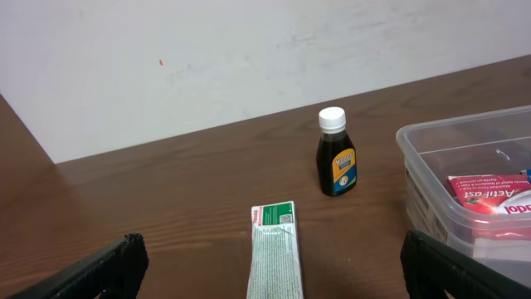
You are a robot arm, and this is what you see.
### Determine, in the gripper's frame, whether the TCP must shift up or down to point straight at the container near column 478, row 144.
down

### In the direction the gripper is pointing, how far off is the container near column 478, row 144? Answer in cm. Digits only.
17.7

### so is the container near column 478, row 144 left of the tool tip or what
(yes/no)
No.

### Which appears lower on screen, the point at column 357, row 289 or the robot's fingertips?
The point at column 357, row 289.

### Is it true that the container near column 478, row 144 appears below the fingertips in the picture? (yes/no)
No.

